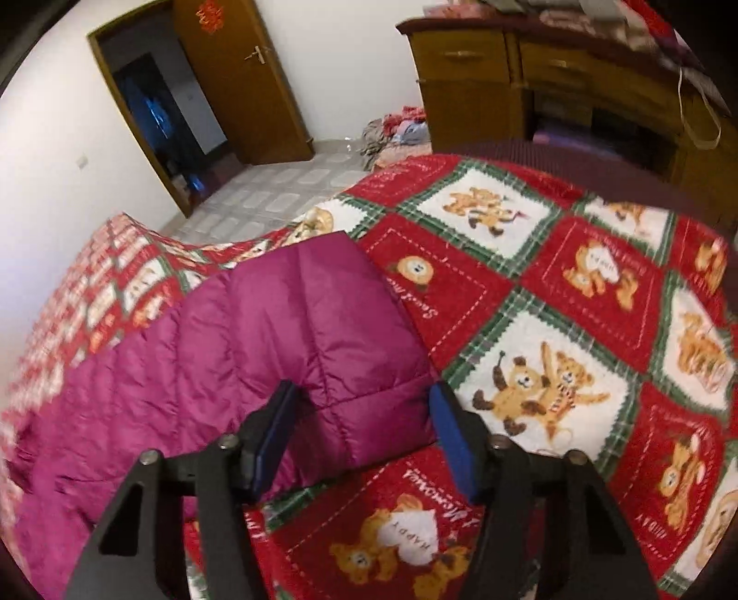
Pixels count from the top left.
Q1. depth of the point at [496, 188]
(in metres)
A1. 0.193 metres

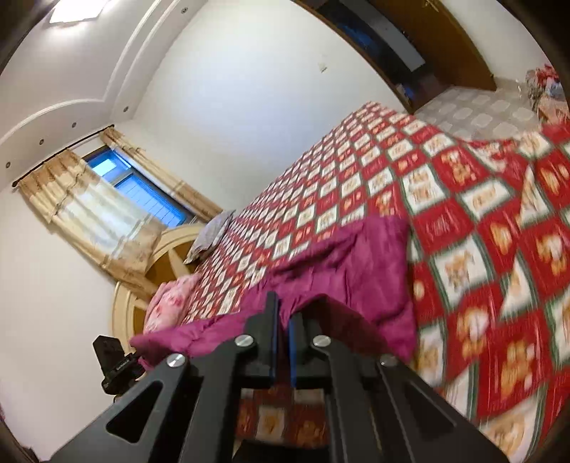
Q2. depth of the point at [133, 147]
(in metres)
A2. 1.982 metres

